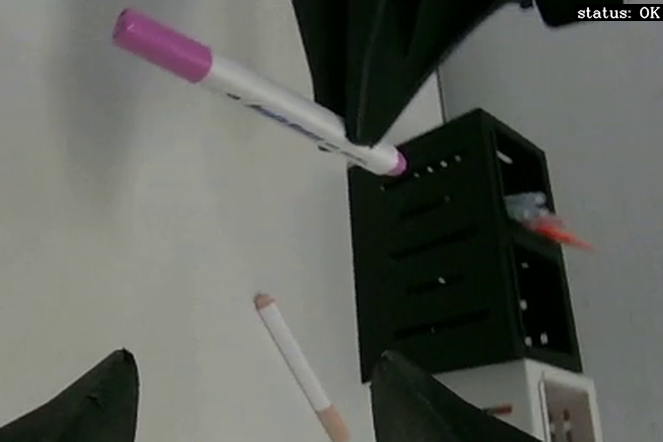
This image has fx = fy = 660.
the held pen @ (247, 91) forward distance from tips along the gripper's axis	113 mm
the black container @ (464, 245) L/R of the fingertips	Right
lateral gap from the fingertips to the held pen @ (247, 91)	3 mm left
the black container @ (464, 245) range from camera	471 mm
